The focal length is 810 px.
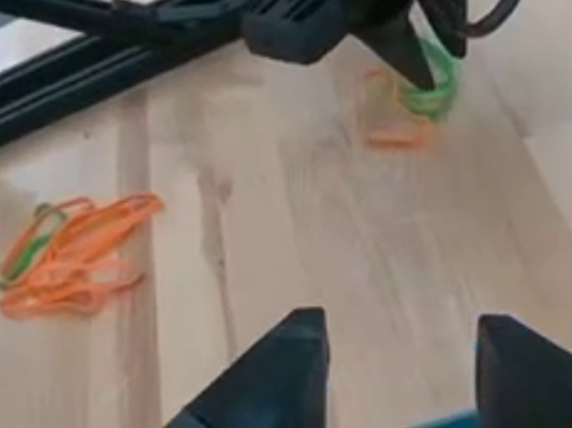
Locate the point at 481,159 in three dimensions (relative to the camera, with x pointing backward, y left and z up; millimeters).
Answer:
(-452, -112, 31)

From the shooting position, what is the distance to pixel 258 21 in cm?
39.5

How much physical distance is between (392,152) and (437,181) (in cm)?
4.1

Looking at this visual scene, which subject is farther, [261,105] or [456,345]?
[261,105]

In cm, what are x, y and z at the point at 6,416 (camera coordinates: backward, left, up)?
(-48.0, 16.3, -11.9)

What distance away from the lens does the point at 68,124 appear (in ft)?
2.111

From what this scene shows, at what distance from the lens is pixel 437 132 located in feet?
1.573

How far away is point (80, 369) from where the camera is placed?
478mm

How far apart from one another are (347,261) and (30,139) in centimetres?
32.5

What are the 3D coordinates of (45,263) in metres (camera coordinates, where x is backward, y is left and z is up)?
(-0.541, 0.158, -0.033)

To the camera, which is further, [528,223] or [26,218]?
[26,218]

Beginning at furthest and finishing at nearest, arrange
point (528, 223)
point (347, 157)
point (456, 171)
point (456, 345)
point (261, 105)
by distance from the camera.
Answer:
point (261, 105)
point (347, 157)
point (456, 171)
point (528, 223)
point (456, 345)

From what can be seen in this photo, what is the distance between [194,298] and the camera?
47.7 centimetres

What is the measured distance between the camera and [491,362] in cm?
9.6

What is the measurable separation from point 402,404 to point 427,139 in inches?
6.69

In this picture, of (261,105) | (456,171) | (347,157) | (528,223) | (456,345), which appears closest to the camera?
(456,345)

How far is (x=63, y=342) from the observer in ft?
1.634

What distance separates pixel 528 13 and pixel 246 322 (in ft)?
0.879

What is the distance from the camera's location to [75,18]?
593 millimetres

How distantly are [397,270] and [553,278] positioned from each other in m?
0.083

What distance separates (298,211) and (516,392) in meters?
0.400

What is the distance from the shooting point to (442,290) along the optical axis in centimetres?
41.0
